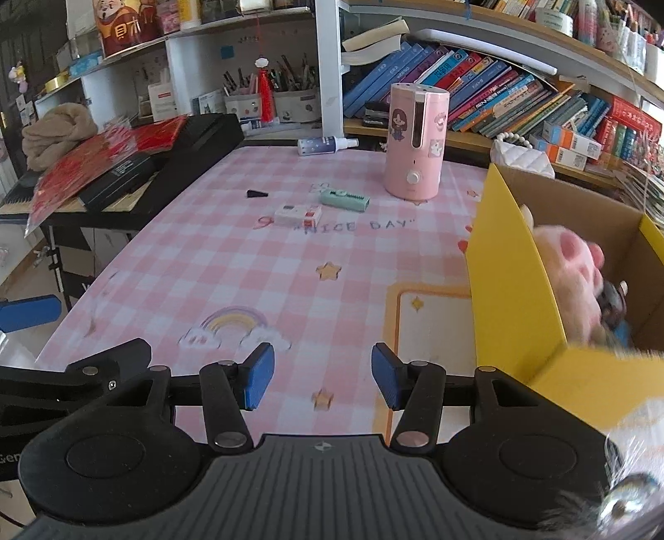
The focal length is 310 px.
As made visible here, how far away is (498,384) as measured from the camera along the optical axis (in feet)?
0.258

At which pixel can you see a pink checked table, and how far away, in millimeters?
(266, 266), 340 millimeters

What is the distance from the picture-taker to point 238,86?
2.452 ft

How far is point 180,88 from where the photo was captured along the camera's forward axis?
2.135ft

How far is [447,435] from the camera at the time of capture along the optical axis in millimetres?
184

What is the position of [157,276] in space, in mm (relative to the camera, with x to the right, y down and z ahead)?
(-195, 1, 336)

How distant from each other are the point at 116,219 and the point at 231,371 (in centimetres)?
52.3

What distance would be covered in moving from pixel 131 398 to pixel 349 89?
70.5 centimetres

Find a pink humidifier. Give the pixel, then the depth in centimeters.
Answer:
(416,140), 36.8 centimeters

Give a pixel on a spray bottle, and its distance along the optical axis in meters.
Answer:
(326,146), 0.562 meters

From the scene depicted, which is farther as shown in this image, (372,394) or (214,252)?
(214,252)

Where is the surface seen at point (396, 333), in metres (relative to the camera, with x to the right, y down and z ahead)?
(0.068, 0.051, 0.267)

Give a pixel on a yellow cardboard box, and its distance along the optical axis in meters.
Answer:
(515, 291), 0.183 meters

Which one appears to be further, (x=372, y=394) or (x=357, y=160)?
(x=357, y=160)

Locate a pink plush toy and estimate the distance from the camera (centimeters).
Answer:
(575, 274), 15.6 centimeters

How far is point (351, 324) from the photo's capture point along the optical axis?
27.7 cm

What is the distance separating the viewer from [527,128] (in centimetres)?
51.8

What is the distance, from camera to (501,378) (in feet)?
0.261

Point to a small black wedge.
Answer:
(257,193)

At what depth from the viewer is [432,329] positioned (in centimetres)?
26.8

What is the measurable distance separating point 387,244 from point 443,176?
24.0cm

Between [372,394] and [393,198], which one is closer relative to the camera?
[372,394]

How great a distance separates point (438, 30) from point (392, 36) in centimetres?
13.8
